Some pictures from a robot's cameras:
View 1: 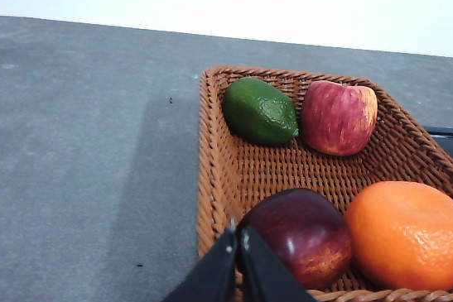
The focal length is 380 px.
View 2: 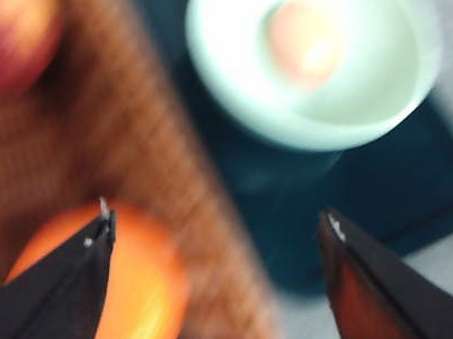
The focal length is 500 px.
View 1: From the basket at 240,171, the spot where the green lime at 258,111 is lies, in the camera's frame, 17mm to the right, 55mm up and 13mm forward.
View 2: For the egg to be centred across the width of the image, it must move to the left.
